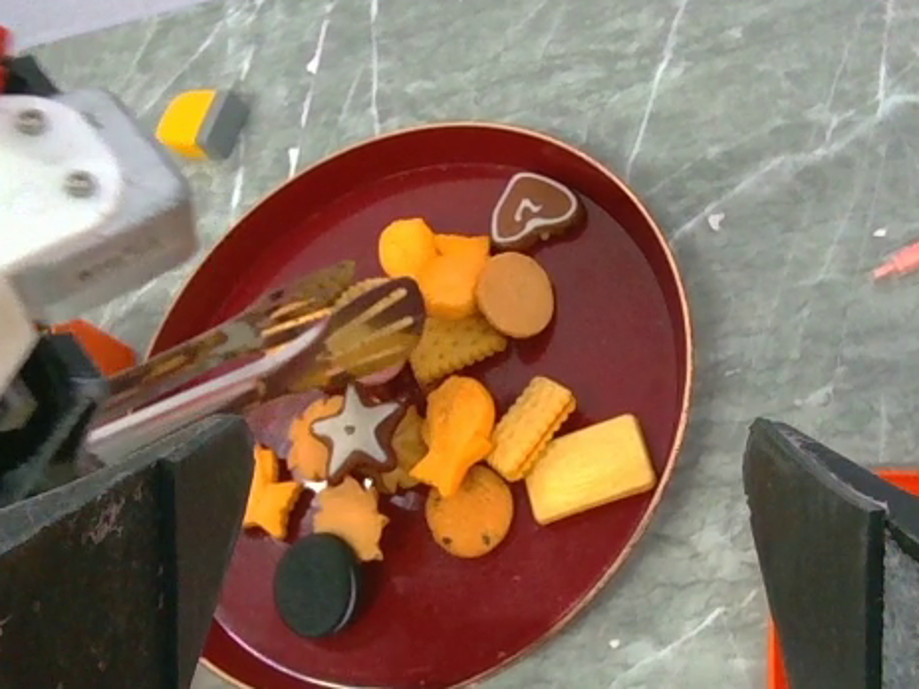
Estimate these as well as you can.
Query: Asked to hand over the right-hand one of the two as seen in the picture, which would you give, the orange cookie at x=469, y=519 or the dark round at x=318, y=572?
A) the dark round B) the orange cookie
Result: B) the orange cookie
Query: Because of the dark round, which side of the frame is the risky lane, right or left?
A) left B) right
Result: A) left
